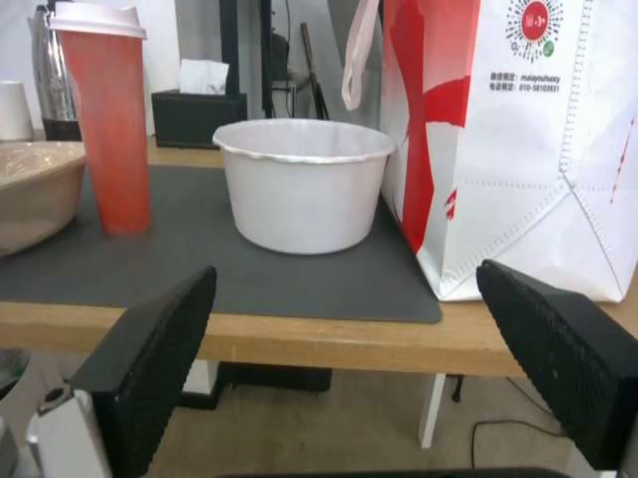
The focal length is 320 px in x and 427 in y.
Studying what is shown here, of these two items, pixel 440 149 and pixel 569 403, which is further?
pixel 440 149

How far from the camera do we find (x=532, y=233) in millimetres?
297

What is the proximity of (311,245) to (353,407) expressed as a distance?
1038 millimetres

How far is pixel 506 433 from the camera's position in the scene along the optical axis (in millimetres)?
1256

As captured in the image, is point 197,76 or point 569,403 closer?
point 569,403

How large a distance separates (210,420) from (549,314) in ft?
4.169

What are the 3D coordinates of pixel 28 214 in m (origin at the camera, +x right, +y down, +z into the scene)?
(-0.302, -0.020, 0.332)

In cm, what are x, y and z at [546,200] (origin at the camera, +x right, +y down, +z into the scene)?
(20.3, -2.6, 28.9)

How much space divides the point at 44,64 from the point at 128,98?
56.3 cm

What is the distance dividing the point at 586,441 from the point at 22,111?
1.017 metres

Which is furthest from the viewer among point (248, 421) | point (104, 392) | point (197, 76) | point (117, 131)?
point (248, 421)

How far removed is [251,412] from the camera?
121.4 cm

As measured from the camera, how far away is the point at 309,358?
0.273 m

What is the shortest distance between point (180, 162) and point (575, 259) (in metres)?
0.673

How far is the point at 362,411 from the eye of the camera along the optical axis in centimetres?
126.8

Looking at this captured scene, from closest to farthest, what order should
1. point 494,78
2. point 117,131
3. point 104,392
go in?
point 104,392, point 494,78, point 117,131

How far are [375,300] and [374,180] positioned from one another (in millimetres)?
115

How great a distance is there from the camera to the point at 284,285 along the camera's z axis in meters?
0.329

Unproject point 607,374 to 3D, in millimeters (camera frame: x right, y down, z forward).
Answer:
(63, 22, 71)

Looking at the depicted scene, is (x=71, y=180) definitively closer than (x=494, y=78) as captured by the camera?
No

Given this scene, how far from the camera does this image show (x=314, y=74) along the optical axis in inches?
117.58

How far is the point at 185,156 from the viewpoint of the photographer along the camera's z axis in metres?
0.729

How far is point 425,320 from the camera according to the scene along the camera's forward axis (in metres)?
0.291
